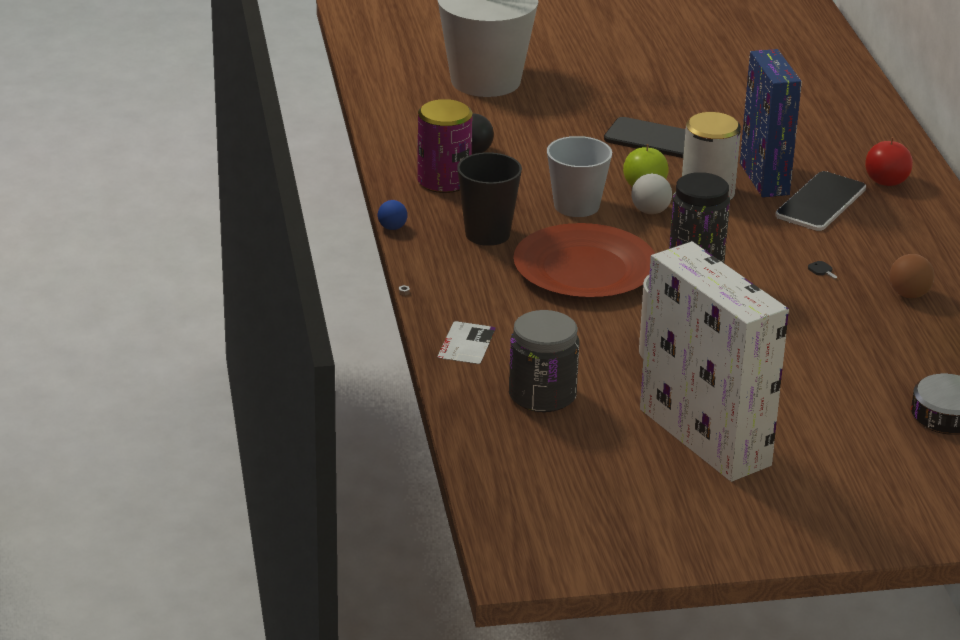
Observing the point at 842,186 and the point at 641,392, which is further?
the point at 842,186

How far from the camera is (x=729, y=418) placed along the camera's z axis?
8.606 feet

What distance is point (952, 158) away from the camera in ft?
11.257

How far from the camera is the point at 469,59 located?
3.422m

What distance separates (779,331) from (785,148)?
65.8 cm

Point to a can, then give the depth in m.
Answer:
[442,143], 3.165 m

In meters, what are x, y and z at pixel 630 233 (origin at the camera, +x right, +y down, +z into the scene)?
(0.199, -0.114, 3.097)

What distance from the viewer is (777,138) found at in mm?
3174

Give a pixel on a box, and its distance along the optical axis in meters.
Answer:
(770, 122), 3.158 meters

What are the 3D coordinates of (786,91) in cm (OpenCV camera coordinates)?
(41.1, -30.6, 313.8)

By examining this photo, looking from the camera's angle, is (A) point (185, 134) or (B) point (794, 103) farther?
(A) point (185, 134)

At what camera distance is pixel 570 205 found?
3.152m

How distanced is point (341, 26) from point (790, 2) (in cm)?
72.7

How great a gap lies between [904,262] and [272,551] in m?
0.916

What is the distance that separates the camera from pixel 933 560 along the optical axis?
2544 millimetres

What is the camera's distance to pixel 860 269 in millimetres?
3063

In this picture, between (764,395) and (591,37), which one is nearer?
(764,395)

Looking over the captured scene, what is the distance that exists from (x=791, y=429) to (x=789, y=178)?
0.568 meters

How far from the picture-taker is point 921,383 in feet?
9.102
